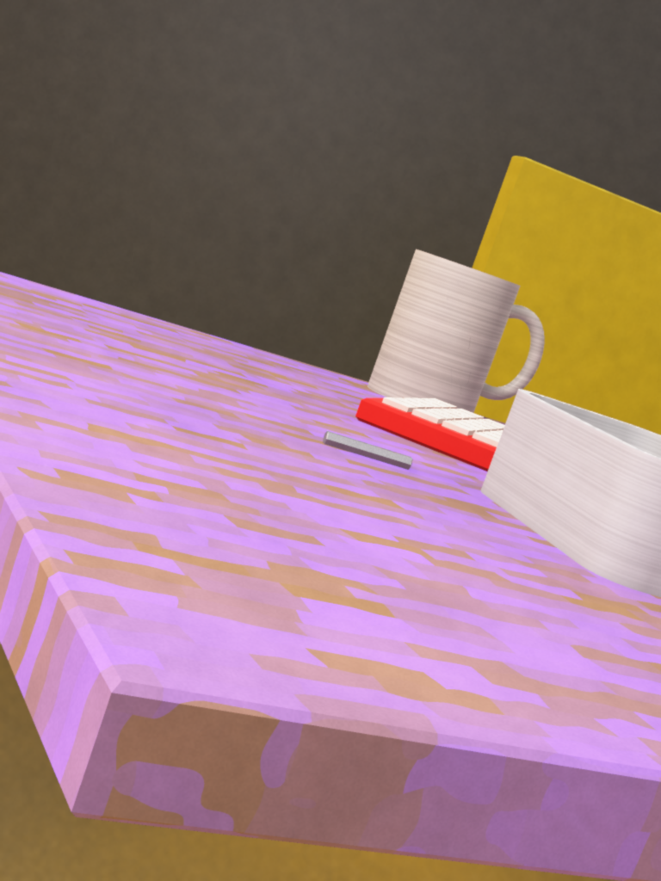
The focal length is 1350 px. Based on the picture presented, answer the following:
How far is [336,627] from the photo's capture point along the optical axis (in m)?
0.352

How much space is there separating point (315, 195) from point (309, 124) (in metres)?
0.221

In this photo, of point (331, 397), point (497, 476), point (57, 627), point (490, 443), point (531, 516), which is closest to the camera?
point (57, 627)

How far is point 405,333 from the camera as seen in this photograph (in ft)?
3.129

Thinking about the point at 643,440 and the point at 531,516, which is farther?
the point at 643,440

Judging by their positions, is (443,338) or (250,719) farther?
(443,338)

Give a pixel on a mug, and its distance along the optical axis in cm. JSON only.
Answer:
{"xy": [451, 335], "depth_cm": 94.2}

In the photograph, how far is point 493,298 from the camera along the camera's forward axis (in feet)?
3.097

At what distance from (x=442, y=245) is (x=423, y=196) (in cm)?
16.6

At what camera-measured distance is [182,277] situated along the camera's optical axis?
4301mm

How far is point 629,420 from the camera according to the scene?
296.4 cm

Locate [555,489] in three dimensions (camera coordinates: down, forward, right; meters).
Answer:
(0.022, 0.602, 0.100)

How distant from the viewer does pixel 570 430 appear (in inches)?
23.81

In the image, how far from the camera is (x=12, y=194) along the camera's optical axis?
4276 mm

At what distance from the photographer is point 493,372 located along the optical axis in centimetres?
279.6

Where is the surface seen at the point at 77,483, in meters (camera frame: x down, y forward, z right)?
(0.013, 0.408, -0.076)

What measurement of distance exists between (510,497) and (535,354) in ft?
1.211

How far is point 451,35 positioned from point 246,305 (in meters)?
1.052
